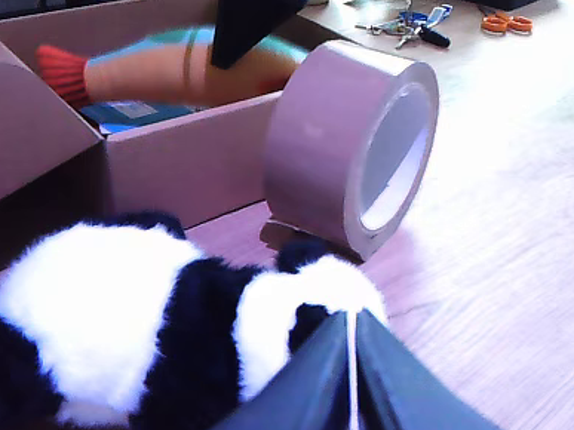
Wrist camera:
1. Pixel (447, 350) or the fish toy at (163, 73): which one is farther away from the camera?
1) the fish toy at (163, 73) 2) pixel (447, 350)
1) the fish toy at (163, 73)
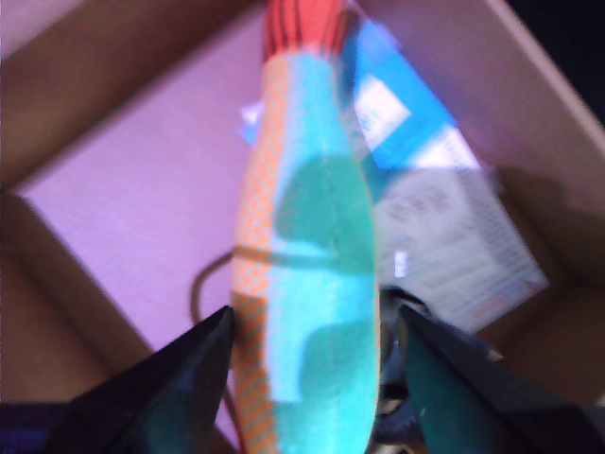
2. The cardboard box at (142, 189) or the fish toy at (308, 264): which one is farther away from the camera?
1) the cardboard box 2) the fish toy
1) the cardboard box
